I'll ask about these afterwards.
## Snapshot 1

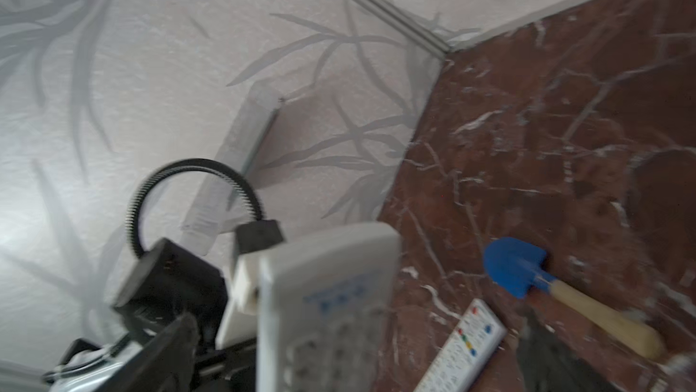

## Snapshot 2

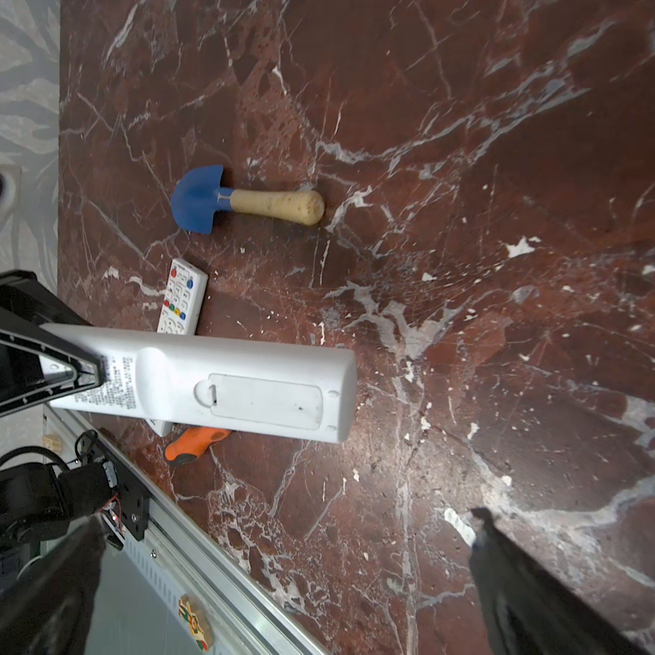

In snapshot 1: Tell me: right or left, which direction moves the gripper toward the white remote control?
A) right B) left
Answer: A)
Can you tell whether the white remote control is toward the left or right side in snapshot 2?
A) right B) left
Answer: B)
